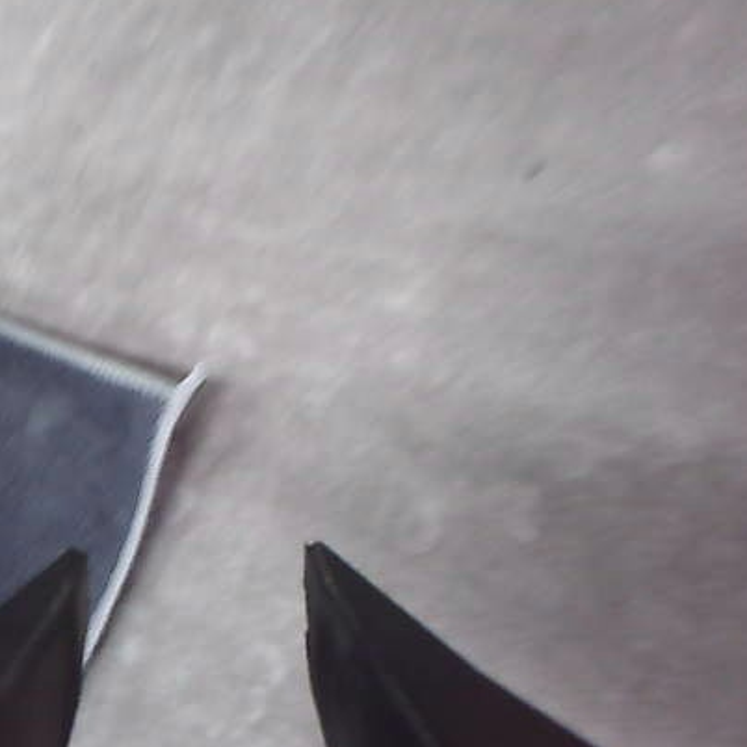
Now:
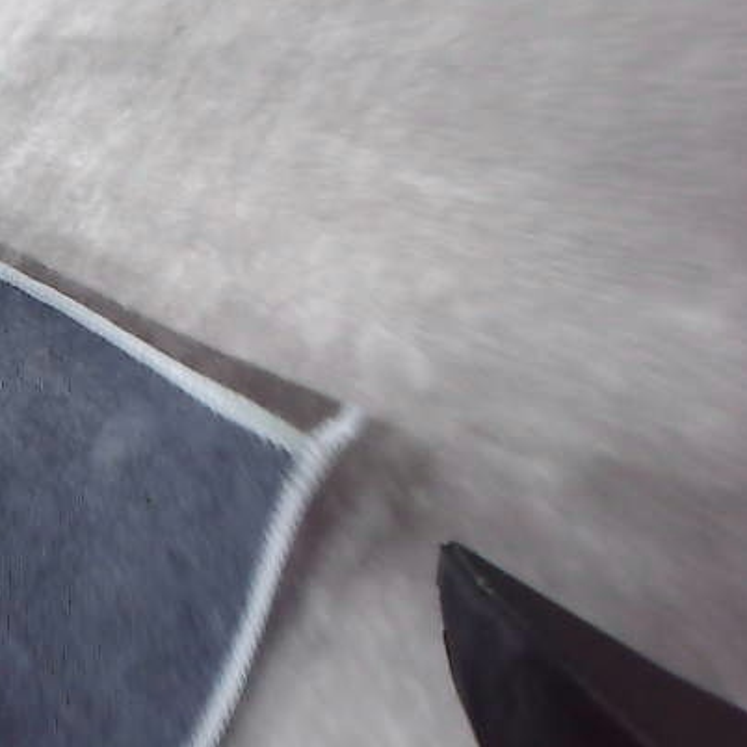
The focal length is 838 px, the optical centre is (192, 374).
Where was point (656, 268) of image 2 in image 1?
[374, 274]
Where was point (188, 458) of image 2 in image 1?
[97, 420]
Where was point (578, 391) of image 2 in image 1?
[334, 348]
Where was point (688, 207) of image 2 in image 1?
[390, 239]
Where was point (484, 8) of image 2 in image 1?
[278, 123]
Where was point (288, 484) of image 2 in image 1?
[165, 425]
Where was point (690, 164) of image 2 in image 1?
[392, 214]
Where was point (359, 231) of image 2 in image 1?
[206, 264]
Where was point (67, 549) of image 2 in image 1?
[11, 493]
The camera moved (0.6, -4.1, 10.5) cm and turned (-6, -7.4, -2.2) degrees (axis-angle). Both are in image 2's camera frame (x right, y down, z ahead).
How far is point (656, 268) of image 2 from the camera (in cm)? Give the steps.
In image 1: (374, 274)
Lens distortion: small
Corrected for the turn = (374, 274) rotated by (6, 7.4, 2.2) degrees = (502, 187)
Disparity in x = 502 - 656 = -154 px
Pixels from centre = 502 - 192 = 310 px
Depth = (focal length * move right - pixels from centre * move ahead) / disparity = (838 * 0.6 - 310 * 10.5) / (-154) = (502.8 - 3255) / (-154) = -2752.2 / (-154) = 17.9 cm
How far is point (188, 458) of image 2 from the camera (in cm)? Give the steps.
In image 1: (97, 420)
Lens distortion: small
Corrected for the turn = (97, 420) rotated by (6, 7.4, 2.2) degrees = (206, 330)
Disparity in y = 330 - 458 = -128 px
Pixels from centre = 330 - 374 = -44 px
Depth = (focal length * move down - pixels from centre * move ahead) / disparity = (838 * (-4.1) - (-44) * 10.5) / (-128) = (-3435.8 - (-462)) / (-128) = -2973.8 / (-128) = 23.2 cm
